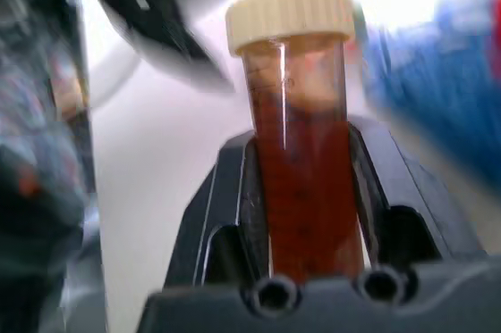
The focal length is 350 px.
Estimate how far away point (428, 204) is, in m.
0.060
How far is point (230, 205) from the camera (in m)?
0.065
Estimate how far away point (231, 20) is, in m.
0.085
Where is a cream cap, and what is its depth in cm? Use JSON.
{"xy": [289, 10], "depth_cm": 7.7}
